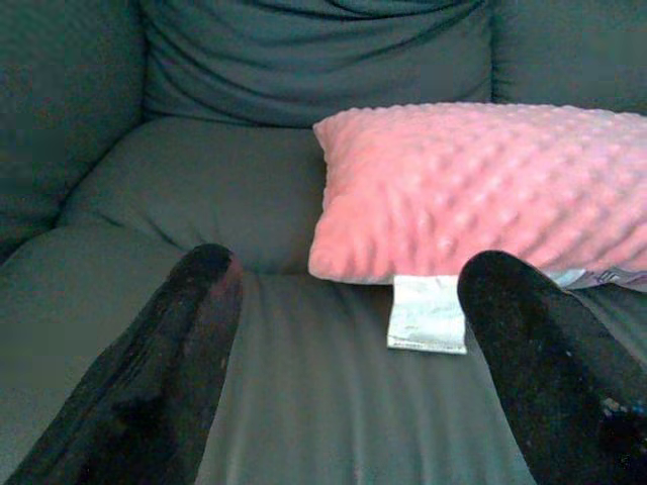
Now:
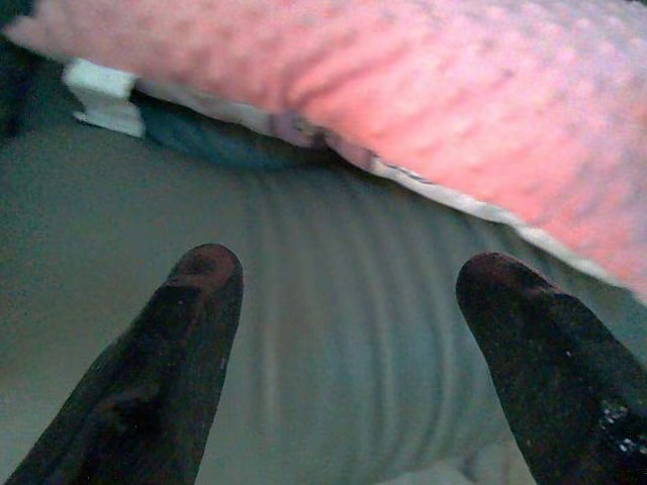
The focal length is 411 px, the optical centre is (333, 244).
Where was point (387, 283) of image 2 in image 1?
[365, 391]
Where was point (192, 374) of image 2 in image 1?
on the gripper
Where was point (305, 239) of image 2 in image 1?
[290, 342]
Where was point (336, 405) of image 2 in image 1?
out of view
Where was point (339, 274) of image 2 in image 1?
[317, 378]
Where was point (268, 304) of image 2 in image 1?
[243, 401]
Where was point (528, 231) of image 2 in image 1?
hidden
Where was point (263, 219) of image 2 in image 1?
[253, 319]
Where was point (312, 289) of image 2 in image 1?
[289, 390]
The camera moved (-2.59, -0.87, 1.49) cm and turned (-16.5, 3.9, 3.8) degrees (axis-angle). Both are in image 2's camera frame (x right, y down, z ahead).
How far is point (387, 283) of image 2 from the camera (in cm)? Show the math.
Match in image 1: (365, 391)
Lens distortion: small
With the camera's turn undone = (365, 391) rotated by (16.5, -3.9, -3.8) degrees = (341, 265)
Shift in x = 341 - 387 = -46 px
Pixels from centre = 341 - 333 = 8 px
Depth = (focal length * move right - pixels from centre * move ahead) / shift = (411 * (-2.59) - 8 * 1.49) / (-46) = (-1064.49 - 11.92) / (-46) = -1076.41 / (-46) = 23.4 cm
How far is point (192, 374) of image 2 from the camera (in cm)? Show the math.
Match in image 1: it moves with the camera, so can't triangulate
Depth by eye ~ 6.8 cm
